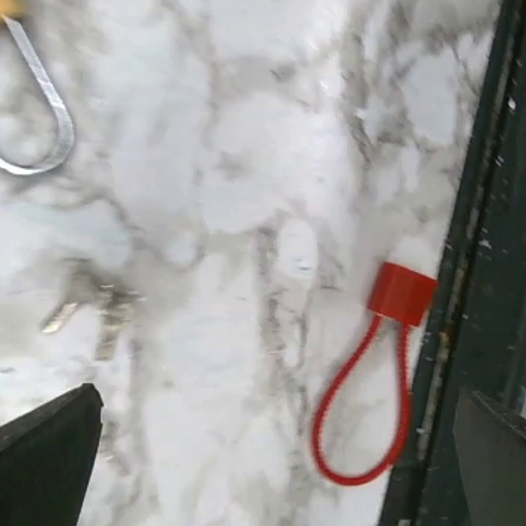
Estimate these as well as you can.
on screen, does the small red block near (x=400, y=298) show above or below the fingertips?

above

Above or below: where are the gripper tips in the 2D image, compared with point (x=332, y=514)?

above

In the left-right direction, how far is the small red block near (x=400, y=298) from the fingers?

0.063 m to the right

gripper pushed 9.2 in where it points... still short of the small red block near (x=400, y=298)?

no

